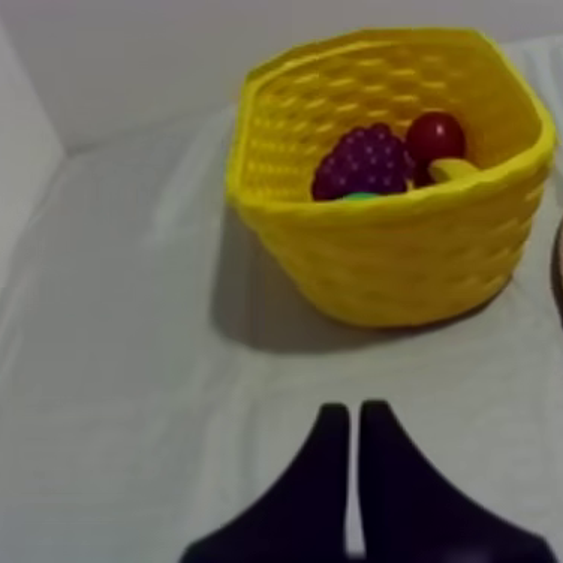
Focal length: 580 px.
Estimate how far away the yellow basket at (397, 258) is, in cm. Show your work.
Physical span ≈ 17.5 cm
Opposite edges: (228, 177), (545, 177)
Span in the image = 545 − 228 = 317 px
Distance from the camera = focal length × physical span ÷ span in the image = 580 × 17.5 ÷ 317 = 32.0 cm
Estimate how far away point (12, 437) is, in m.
0.358
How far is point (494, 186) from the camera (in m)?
0.273
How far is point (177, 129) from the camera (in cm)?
62.2
